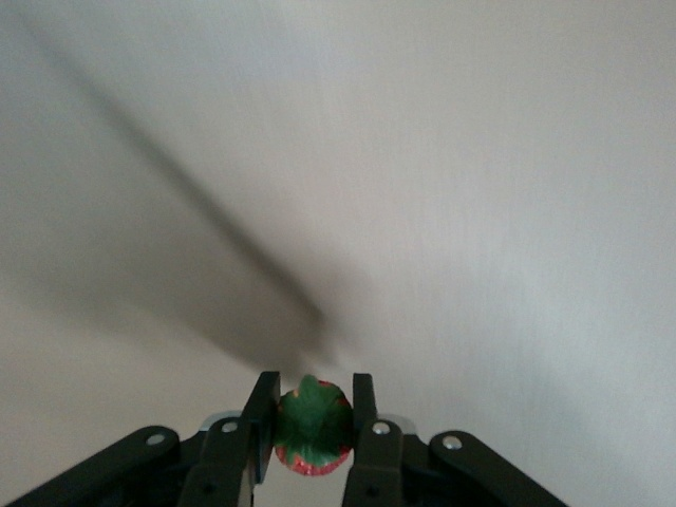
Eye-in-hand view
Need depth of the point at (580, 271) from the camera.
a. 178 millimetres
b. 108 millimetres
a
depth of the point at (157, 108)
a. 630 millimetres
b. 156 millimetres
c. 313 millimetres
b
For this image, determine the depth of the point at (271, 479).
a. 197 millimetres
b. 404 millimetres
a
